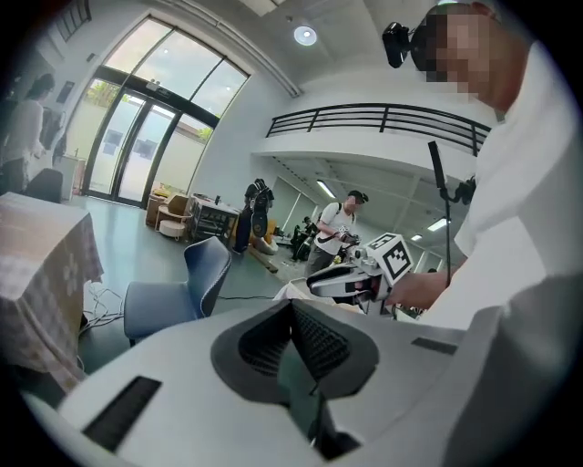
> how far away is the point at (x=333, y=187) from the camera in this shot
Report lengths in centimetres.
441.2 centimetres.
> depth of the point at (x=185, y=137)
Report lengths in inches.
96.8 inches.
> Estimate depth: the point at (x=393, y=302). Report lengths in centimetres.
22.5 centimetres.
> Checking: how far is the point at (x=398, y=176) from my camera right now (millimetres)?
2179 millimetres.
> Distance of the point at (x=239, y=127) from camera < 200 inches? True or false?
True.
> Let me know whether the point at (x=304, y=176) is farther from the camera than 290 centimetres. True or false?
True.
